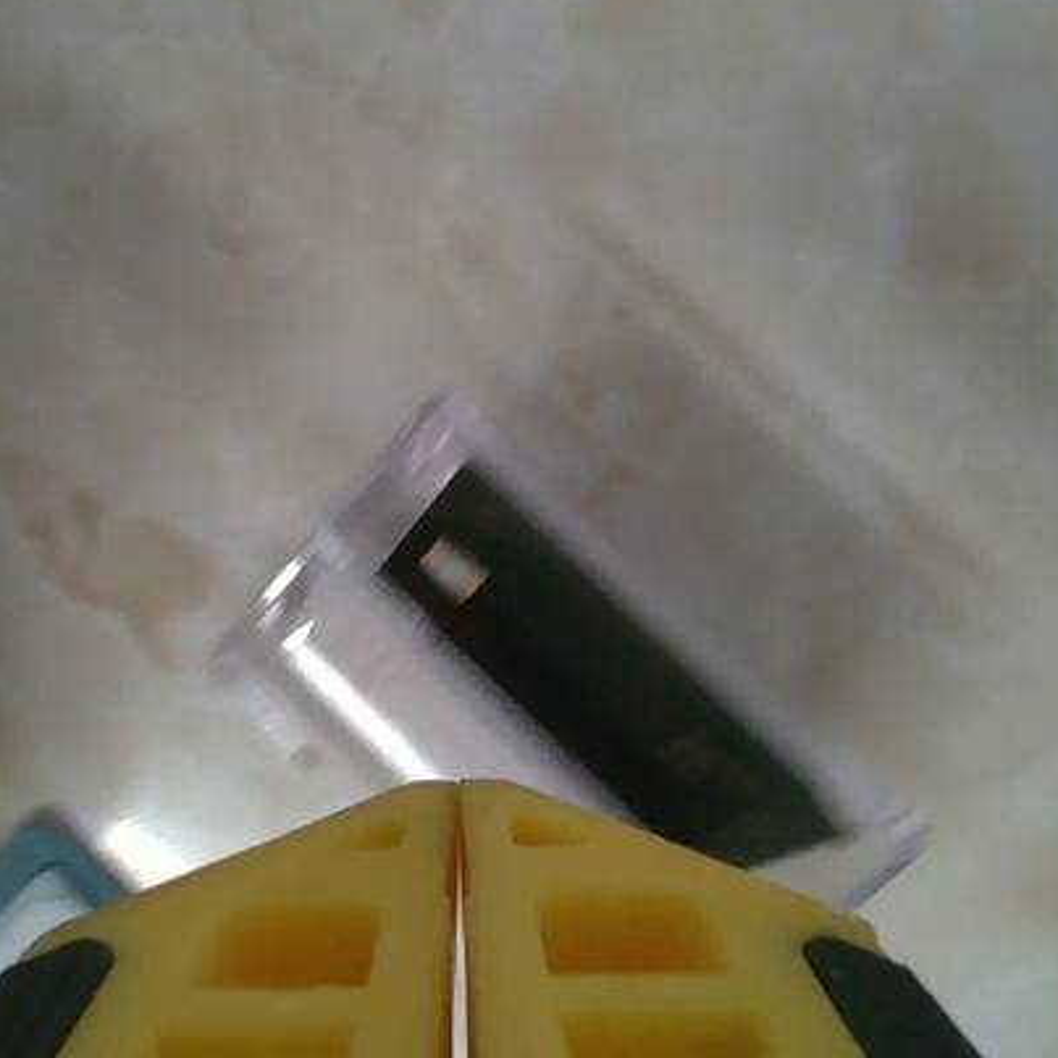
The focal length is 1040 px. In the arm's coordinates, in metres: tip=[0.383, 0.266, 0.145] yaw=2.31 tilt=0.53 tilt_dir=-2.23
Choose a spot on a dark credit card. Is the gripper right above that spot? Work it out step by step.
Dark credit card: at (626, 678)
Where the gripper would land: (507, 680)
Error right in the picture ≈ 0.021 m
Error up in the picture ≈ 0.000 m
Picture right, in the arm's axes = (cos(yaw), sin(yaw)) = (cos(2.31), sin(2.31)) = (-0.674, 0.739)
Picture up, in the arm's axes = (-sin(yaw), cos(yaw)) = (-0.739, -0.674)
Move = error right · picture right + error up · picture up = 0.021 · (-0.674, 0.739) + 0.000 · (-0.739, -0.674) = (-0.014, 0.016) m
Target = tip + move = (0.383, 0.266) + (-0.014, 0.016) = (0.369, 0.282) m
Length of the move = √((-0.014)² + 0.016²) = 0.021 m
Lined up (within 0.02 m)? 0.021 ≥ 0.02, so no
